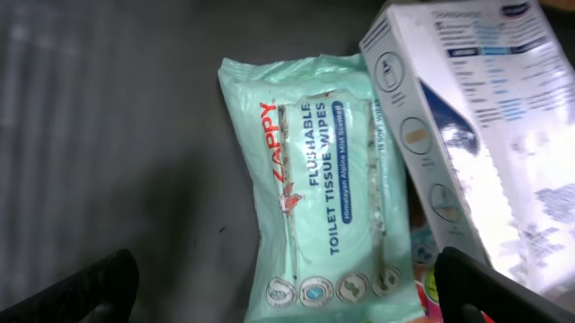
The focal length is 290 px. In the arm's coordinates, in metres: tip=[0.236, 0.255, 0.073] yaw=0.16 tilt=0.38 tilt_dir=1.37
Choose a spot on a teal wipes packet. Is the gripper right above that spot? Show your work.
Teal wipes packet: at (334, 276)
Where the gripper would land: (271, 213)
Offset right in the picture ≈ 0.025 m
Offset up in the picture ≈ -0.018 m
Picture right, in the arm's axes = (cos(yaw), sin(yaw)) = (cos(0.16), sin(0.16)) = (0.987, 0.159)
Picture up, in the arm's axes = (-sin(yaw), cos(yaw)) = (-0.159, 0.987)
Move = offset right × picture right + offset up × picture up = 0.025 × (0.987, 0.159) + (-0.018) × (-0.159, 0.987) = (0.028, -0.014) m
Target = tip + move = (0.236, 0.255) + (0.028, -0.014) = (0.264, 0.241) m
Length of the move = √(0.028² + (-0.014)²) = 0.031 m
Lined up (within 0.02 m)? 0.031 ≥ 0.02, so no
